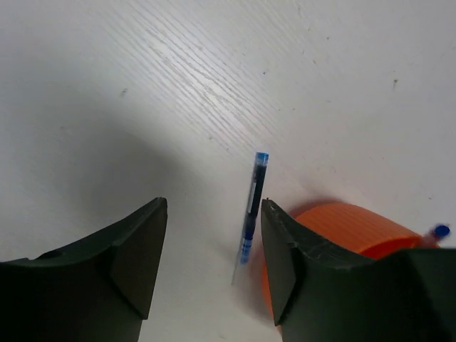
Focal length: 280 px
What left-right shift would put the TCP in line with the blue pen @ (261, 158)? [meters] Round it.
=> Approximately 0.04 m right.
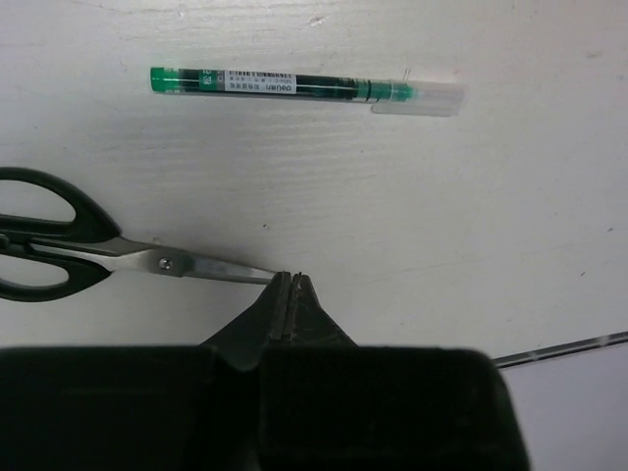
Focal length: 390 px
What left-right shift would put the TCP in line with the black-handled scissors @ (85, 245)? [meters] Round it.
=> Approximately 0.10 m left.
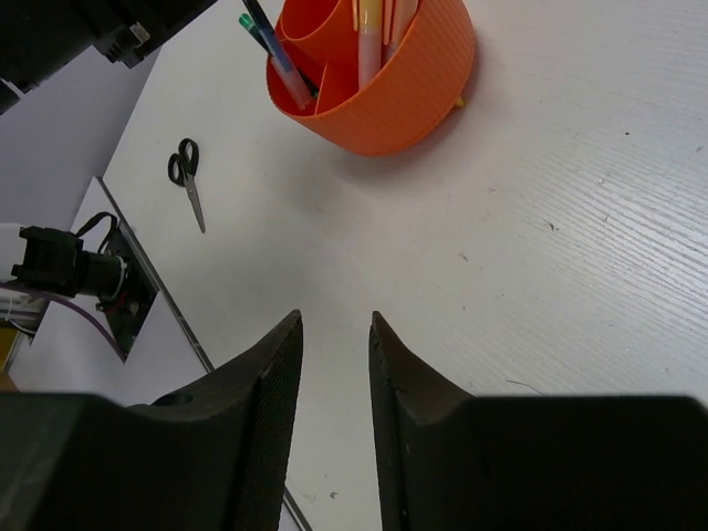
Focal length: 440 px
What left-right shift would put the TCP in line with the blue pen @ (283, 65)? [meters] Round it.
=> Approximately 0.05 m left.
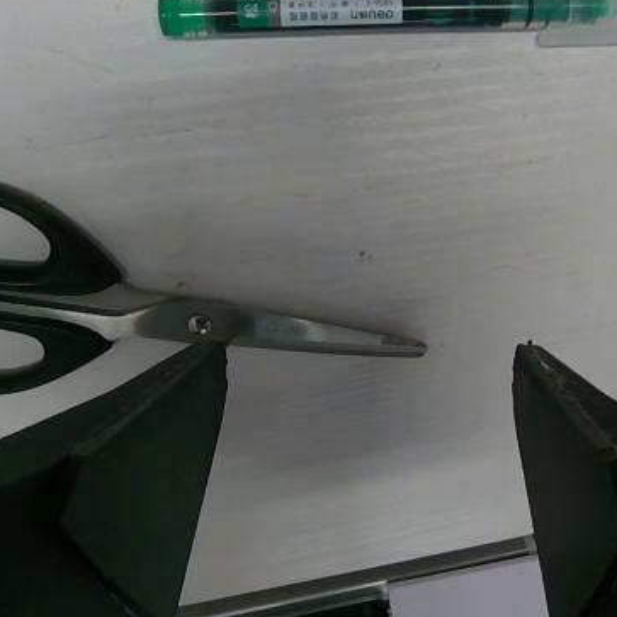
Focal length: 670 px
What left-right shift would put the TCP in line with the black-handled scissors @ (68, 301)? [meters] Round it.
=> Approximately 0.08 m left.
